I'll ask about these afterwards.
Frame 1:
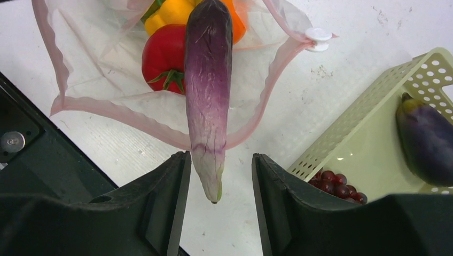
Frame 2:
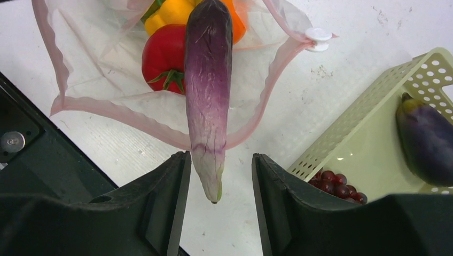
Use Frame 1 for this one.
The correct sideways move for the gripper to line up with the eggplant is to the right.
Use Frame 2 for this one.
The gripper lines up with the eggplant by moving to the right.
